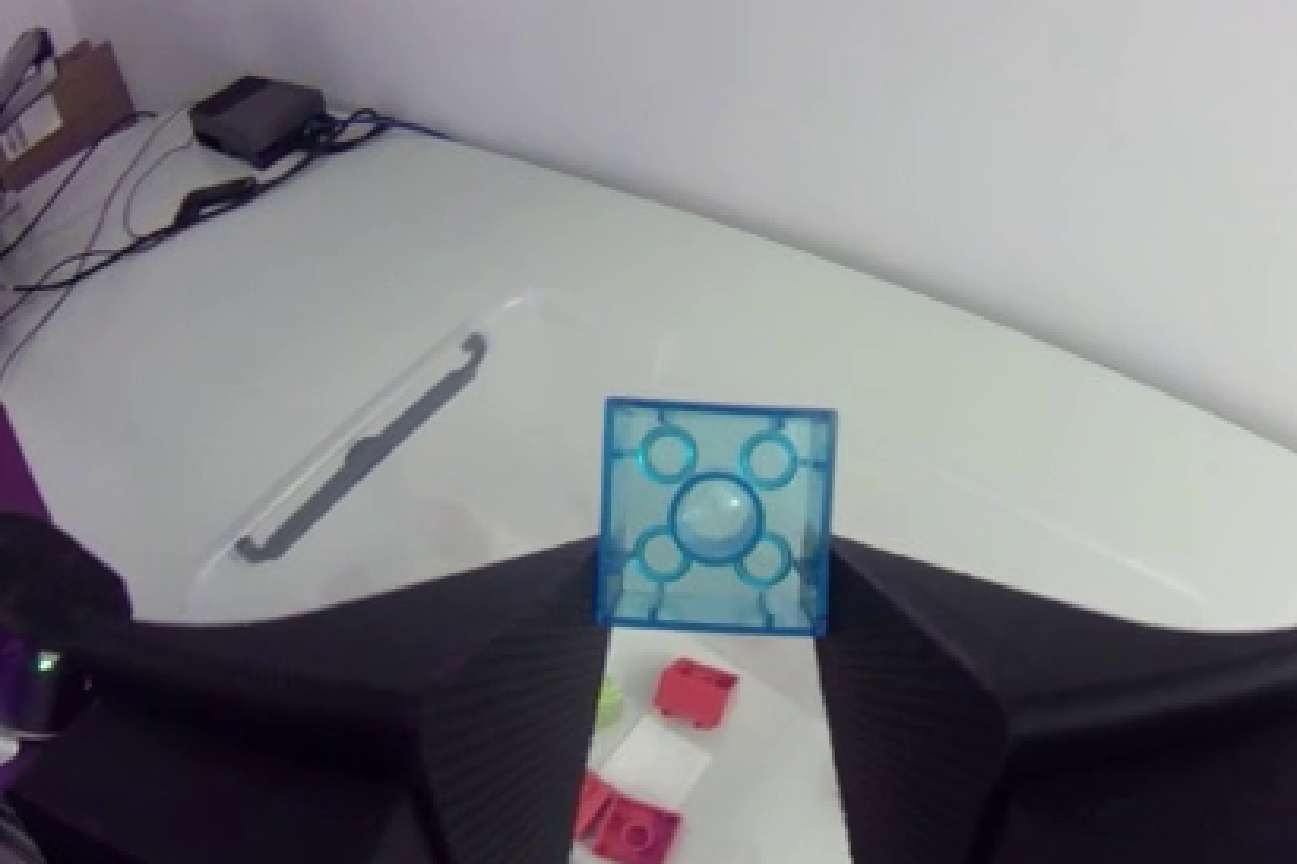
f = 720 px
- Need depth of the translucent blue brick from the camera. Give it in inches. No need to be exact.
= 4
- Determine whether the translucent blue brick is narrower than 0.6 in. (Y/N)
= N
